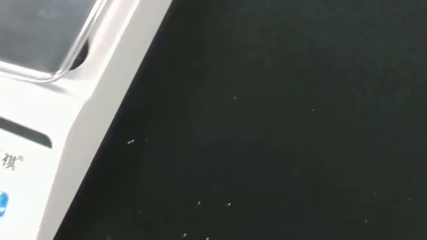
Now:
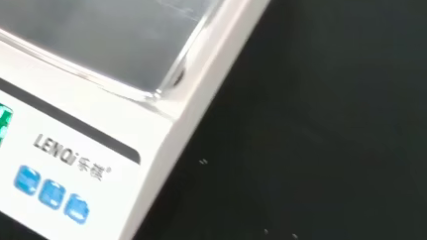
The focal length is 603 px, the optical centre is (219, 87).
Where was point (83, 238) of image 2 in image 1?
[4, 230]
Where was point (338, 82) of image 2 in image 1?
[262, 47]
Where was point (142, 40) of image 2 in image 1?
[40, 20]
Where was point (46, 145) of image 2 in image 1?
out of view
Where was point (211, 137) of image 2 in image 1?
[137, 116]
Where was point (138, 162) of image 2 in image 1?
[49, 146]
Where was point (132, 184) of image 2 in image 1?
[46, 170]
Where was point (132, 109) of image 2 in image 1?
[38, 93]
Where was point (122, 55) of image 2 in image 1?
[20, 37]
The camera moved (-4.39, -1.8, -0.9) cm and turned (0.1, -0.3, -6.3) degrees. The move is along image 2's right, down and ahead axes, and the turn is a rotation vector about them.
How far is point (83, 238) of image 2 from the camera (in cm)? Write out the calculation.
In image 1: (4, 230)
Lens distortion: small
With the camera's turn undone = (4, 230) rotated by (-0.1, 0.3, 6.3) degrees = (-7, 207)
Shift in x = -7 - 83 = -90 px
Pixels from centre = -7 - 219 = -226 px
Depth = (focal length * move right - pixels from centre * move ahead) / shift = (603 * (-4.39) - (-226) * (-0.9)) / (-90) = (-2647.17 - 203.4) / (-90) = -2850.57 / (-90) = 31.7 cm
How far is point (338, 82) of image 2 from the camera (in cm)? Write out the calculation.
In image 1: (262, 47)
Lens distortion: small
With the camera's turn undone = (262, 47) rotated by (-0.1, 0.3, 6.3) degrees = (269, 53)
Shift in x = 269 - 338 = -69 px
Pixels from centre = 269 - 219 = 50 px
Depth = (focal length * move right - pixels from centre * move ahead) / shift = (603 * (-4.39) - 50 * (-0.9)) / (-69) = (-2647.17 - (-45)) / (-69) = -2602.17 / (-69) = 37.7 cm
